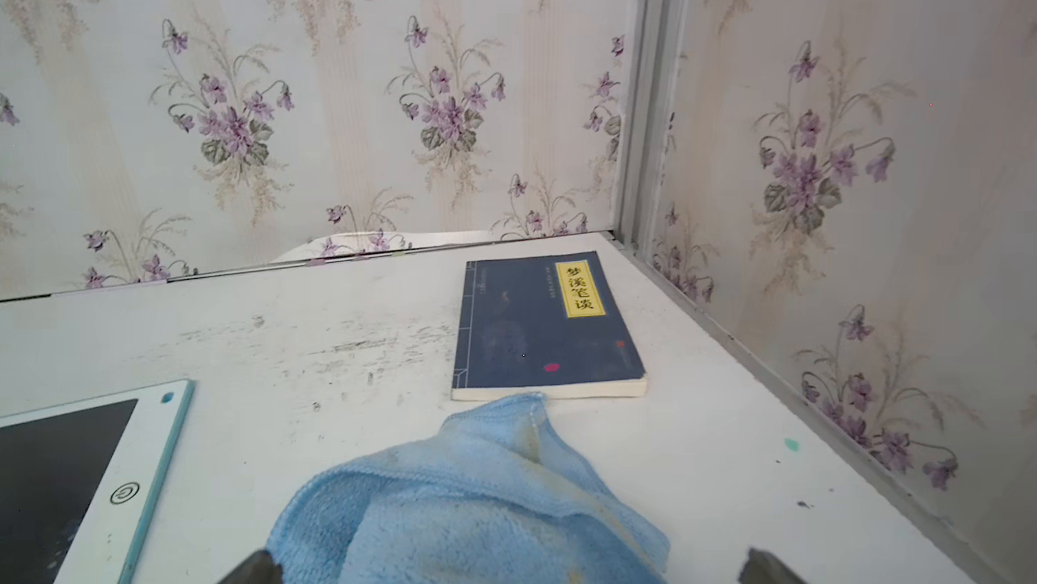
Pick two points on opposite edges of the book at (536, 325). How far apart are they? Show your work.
Actual span ≈ 12.6 cm
Opposite edges: (459, 328), (624, 323)
Span in pixels = √((624 - 459)² + (328 - 323)²) = 165 px
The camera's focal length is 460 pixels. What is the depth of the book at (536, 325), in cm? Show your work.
Depth = focal length · actual span / span in pixels = 460 · 12.6 / 165 = 35.1 cm
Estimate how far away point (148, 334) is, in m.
0.368
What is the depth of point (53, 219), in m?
0.475
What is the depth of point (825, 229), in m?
0.341
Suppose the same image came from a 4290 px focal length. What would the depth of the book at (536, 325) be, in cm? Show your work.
Depth = focal length · actual span / span in pixels = 4290 · 12.6 / 165 = 327.6 cm
